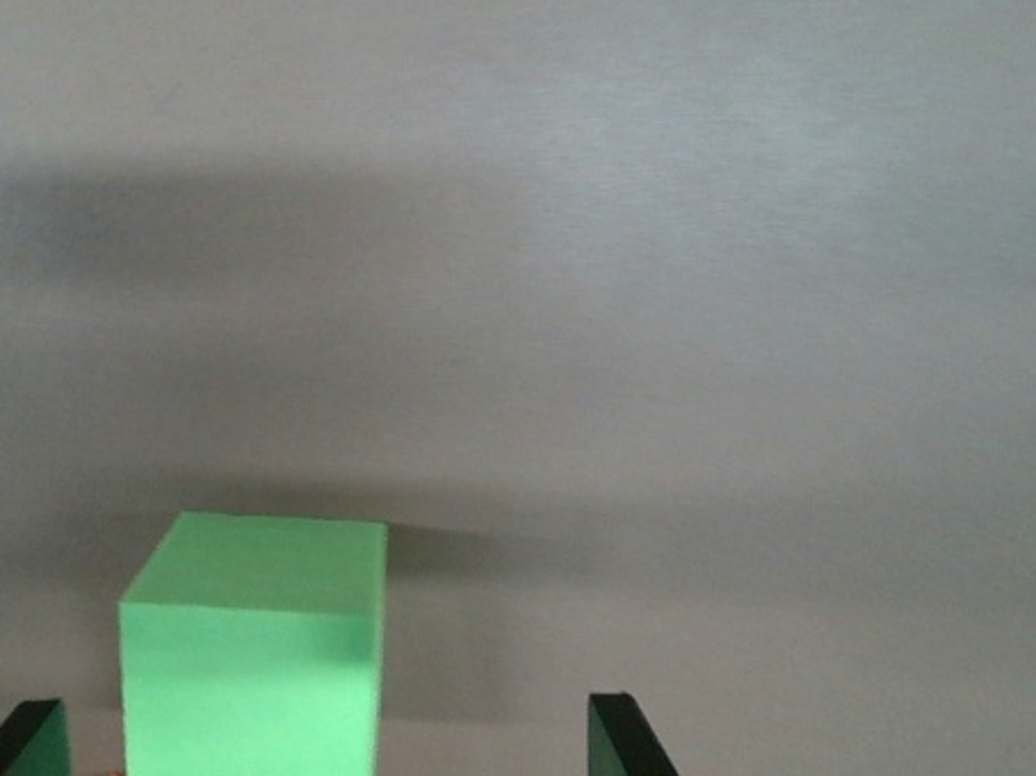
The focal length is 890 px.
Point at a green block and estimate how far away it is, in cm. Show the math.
Position in the image: (254, 612)
Endpoints: (121, 669), (379, 679)
Size in the image = sqrt((379 - 121)^2 + (679 - 669)^2) = 258 px
True size ≈ 6.1 cm
Distance = focal length * true size / size in the image = 890 * 6.1 / 258 = 21.0 cm
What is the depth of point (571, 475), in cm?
25.8
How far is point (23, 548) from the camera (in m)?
0.270
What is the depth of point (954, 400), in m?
0.248
